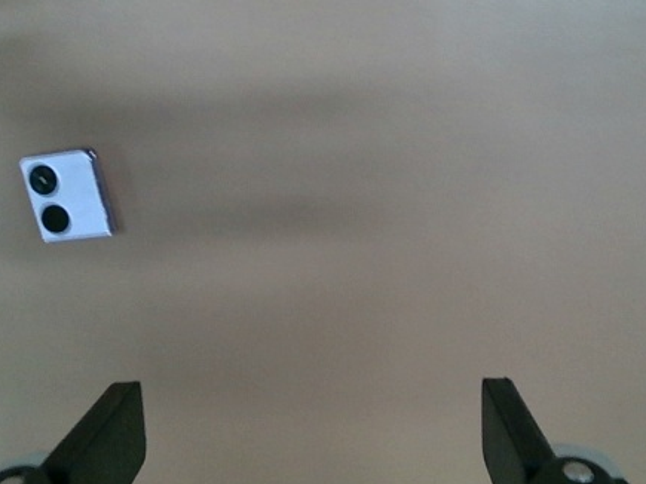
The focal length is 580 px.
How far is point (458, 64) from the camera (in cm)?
47.5
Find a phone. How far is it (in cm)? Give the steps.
Position in the image: (69, 196)
Opposite edges: (56, 153), (76, 239)
Span in pixels = √((76 - 56)² + (239 - 153)²) = 88 px
Physical span ≈ 8.7 cm
Distance from the camera = focal length × physical span / span in pixels = 580 × 8.7 / 88 = 57.3 cm
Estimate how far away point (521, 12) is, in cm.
45.6
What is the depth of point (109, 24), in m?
0.514
